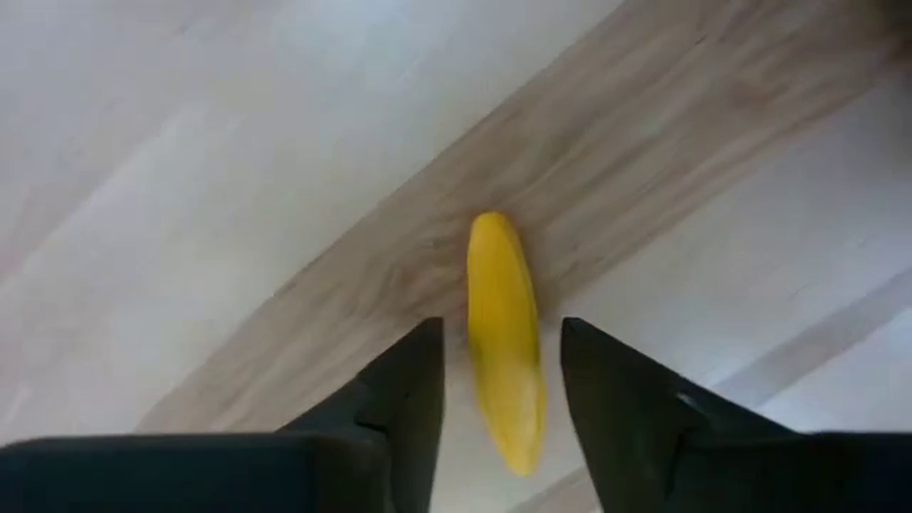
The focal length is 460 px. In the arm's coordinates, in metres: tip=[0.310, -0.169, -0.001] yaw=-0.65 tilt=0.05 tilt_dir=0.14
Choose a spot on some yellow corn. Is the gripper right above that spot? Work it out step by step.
Yellow corn: at (506, 342)
Spot straight below the gripper: (503, 342)
Offset right in the image ≈ 0.000 m
Offset up in the image ≈ 0.004 m
Image right, in the arm's axes = (cos(yaw), sin(yaw)) = (cos(-0.65), sin(-0.65)) = (0.796, -0.605)
Image up, in the arm's axes = (-sin(yaw), cos(yaw)) = (0.605, 0.796)
Move = offset right × image right + offset up × image up = 0.000 × (0.796, -0.605) + 0.004 × (0.605, 0.796) = (0.002, 0.003) m
New position = tip + move = (0.310, -0.169) + (0.002, 0.003) = (0.312, -0.166) m
Length of the move = √(0.002² + 0.003²) = 0.004 m
Lined up (within 0.02 m)? 0.004 < 0.02, so yes
